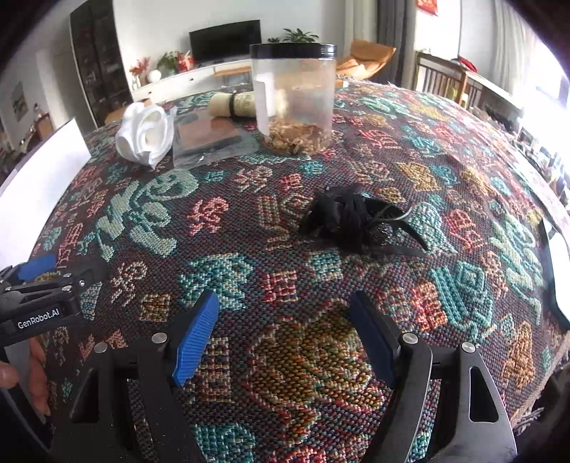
- the black lid depth estimate: 134 millimetres.
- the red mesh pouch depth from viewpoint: Not visible.
- viewer distance to the spot at pixel (336, 394): 87 millimetres.
- the spot at pixel (203, 244) depth (from camera): 154 millimetres.
